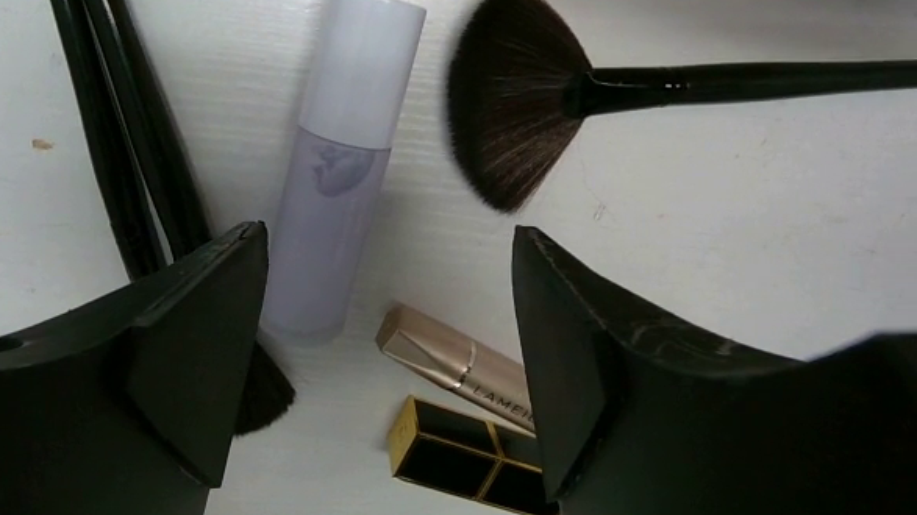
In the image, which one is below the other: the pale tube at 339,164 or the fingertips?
The fingertips
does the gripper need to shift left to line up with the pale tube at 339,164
Yep
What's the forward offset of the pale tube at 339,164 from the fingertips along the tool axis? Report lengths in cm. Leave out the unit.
4
